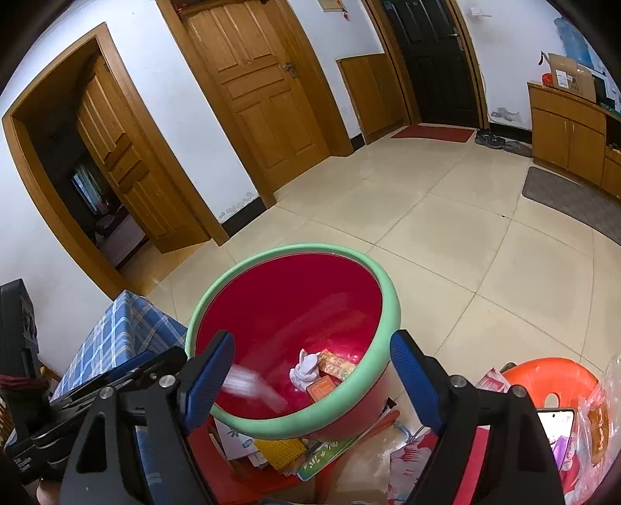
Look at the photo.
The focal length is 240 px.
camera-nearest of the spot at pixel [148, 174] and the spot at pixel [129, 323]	spot at pixel [129, 323]
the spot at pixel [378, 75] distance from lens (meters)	1.69
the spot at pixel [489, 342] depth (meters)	0.54
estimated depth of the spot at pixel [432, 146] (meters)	1.58
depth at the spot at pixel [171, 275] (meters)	1.66
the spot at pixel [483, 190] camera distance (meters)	1.00
